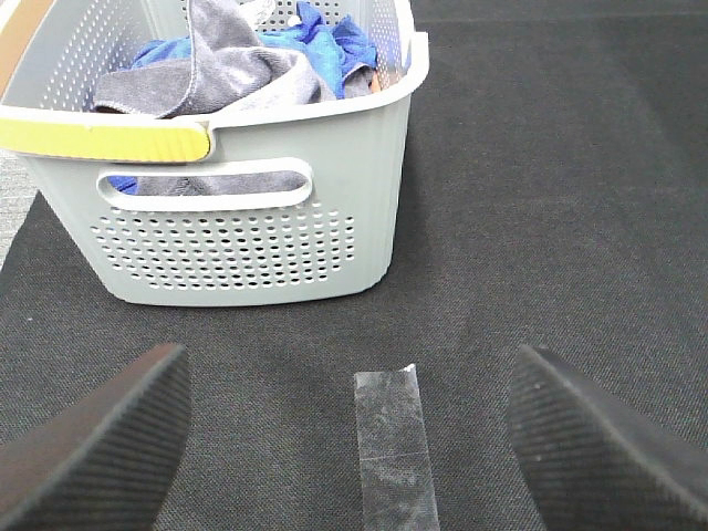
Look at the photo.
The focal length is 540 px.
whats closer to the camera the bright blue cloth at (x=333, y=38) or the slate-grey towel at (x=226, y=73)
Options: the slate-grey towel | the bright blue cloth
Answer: the slate-grey towel
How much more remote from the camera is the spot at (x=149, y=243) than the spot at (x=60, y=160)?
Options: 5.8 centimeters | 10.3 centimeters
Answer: 5.8 centimeters
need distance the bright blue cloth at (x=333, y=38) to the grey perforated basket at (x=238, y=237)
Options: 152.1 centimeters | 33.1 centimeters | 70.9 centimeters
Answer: 33.1 centimeters
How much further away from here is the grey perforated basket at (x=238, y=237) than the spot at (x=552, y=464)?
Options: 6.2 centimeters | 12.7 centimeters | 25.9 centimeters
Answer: 25.9 centimeters
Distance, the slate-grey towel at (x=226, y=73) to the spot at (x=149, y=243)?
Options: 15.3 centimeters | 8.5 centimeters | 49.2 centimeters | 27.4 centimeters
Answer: 15.3 centimeters
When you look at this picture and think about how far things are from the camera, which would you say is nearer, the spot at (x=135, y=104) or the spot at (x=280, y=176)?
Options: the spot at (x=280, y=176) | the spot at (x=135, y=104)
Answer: the spot at (x=280, y=176)
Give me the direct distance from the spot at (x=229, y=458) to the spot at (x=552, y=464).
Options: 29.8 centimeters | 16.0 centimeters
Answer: 29.8 centimeters
